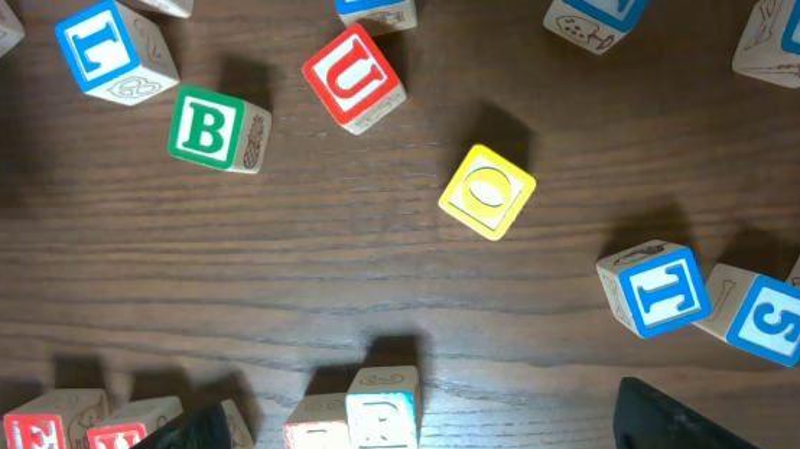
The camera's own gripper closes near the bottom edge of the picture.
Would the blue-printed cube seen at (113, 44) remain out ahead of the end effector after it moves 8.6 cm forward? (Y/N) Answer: Y
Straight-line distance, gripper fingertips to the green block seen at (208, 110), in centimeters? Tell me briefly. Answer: It measures 16.1 cm.
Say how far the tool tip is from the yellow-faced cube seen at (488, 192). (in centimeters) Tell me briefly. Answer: I'd put it at 11.6 cm.
